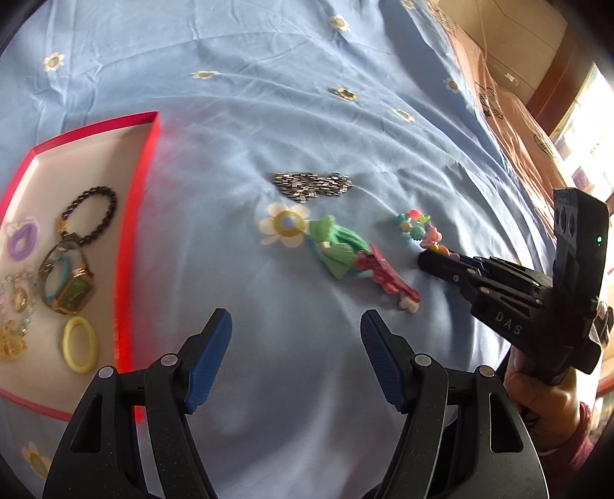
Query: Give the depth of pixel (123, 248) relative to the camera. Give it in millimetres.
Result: Depth: 123 millimetres.
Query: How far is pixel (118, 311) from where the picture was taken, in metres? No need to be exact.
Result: Maybe 0.10 metres.
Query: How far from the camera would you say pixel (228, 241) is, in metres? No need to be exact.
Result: The depth is 0.16 metres.
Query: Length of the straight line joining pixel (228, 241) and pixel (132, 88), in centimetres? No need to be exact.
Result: About 34 centimetres apart.
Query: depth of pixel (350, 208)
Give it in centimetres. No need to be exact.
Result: 20 centimetres, roughly.
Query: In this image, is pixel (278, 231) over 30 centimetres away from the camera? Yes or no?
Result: no
